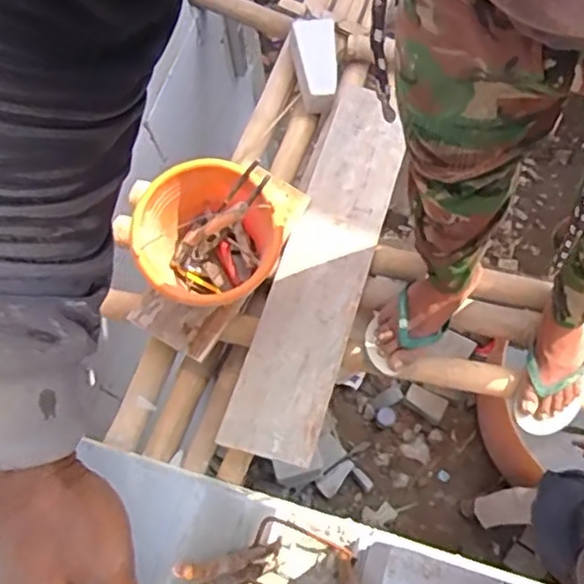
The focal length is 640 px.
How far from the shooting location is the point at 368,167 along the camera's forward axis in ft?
4.45

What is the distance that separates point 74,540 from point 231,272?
87.1 centimetres

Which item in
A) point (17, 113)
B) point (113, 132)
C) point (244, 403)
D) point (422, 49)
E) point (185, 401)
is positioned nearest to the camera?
point (17, 113)

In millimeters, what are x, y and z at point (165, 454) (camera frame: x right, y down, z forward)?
(-241, 311, 1249)

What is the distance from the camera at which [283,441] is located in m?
1.13

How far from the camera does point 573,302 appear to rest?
1.10m

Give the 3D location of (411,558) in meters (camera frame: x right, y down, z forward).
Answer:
(0.077, 0.171, 0.413)

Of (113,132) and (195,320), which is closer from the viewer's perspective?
(113,132)

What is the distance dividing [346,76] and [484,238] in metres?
0.63

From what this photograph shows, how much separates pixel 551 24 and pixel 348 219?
91.0 centimetres

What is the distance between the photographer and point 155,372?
1.32 m

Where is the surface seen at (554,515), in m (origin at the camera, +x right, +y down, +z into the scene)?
(0.871, 0.742, 2.111)

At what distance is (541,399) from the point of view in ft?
3.82

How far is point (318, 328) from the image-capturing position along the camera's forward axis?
1210 millimetres

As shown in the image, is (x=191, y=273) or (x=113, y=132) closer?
(x=113, y=132)

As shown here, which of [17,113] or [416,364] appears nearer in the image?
[17,113]

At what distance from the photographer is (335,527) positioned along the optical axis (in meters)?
0.95

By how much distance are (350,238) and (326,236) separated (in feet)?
0.16

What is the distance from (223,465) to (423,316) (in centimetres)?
47.9

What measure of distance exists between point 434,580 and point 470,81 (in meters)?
0.50

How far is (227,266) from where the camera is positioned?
46.82 inches

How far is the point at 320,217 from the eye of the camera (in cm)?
131.2

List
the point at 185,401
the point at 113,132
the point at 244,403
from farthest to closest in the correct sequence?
the point at 185,401, the point at 244,403, the point at 113,132
